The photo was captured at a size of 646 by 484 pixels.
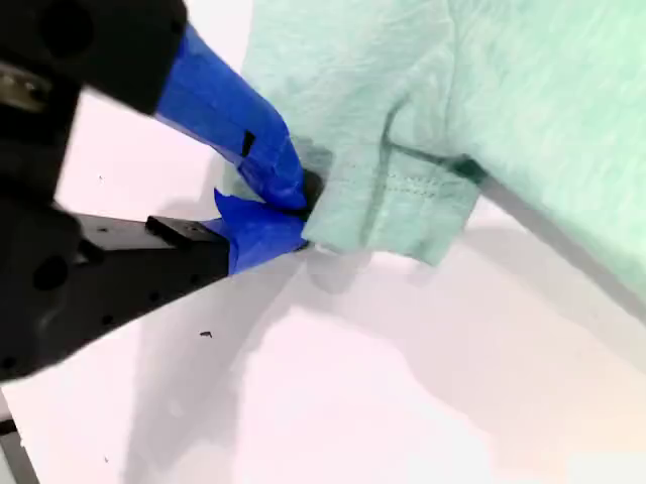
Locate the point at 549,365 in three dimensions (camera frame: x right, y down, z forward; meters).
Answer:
(0.064, 0.034, 0.113)

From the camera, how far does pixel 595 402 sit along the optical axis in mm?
107

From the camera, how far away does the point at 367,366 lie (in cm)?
14.3

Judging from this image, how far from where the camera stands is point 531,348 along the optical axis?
0.115 metres

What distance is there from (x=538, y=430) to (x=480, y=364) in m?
0.023

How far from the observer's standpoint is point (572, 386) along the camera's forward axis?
109mm

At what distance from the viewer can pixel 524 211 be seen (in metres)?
0.116

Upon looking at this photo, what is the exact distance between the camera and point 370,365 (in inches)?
5.59

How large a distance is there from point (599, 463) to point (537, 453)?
0.048ft

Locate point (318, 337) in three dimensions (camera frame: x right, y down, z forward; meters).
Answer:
(-0.003, 0.035, 0.154)

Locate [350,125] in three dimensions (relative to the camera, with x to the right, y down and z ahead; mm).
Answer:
(8, -39, 127)

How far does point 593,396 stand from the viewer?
0.351ft

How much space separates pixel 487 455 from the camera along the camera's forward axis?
12.1 centimetres

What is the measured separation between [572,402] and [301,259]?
3.93 inches

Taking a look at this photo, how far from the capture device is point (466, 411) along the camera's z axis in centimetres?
12.4

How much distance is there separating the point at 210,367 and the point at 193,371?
13mm
